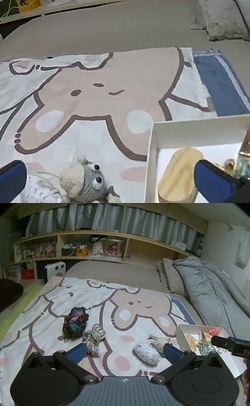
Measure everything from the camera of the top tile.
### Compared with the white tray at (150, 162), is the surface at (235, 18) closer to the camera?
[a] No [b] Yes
[a]

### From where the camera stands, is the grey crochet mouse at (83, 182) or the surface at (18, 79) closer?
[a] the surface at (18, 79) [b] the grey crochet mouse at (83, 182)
[b]

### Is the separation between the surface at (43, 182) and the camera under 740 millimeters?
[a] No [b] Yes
[b]

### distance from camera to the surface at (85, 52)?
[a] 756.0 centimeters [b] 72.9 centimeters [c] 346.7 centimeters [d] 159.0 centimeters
[b]

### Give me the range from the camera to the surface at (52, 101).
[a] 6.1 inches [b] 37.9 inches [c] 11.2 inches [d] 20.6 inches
[d]

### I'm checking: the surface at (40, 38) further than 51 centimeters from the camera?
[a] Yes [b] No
[a]

